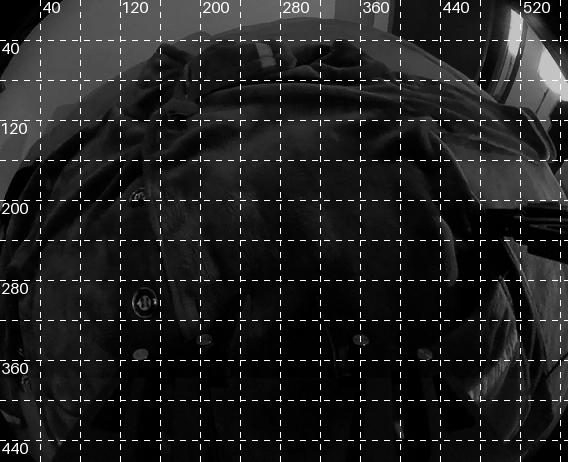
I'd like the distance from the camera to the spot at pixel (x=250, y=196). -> 14.6 cm
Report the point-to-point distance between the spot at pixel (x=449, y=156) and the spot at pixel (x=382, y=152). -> 6.1 cm
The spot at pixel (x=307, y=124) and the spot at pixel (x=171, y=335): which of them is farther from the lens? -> the spot at pixel (x=307, y=124)
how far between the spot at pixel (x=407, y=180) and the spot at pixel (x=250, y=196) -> 11.7 cm
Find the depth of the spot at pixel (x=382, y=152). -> 15.4 cm
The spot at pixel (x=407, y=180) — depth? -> 14.1 cm
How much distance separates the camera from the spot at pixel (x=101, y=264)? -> 13.2 cm
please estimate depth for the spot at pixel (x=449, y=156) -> 13.2 cm
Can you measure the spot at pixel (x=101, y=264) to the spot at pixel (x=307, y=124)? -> 21.1 cm
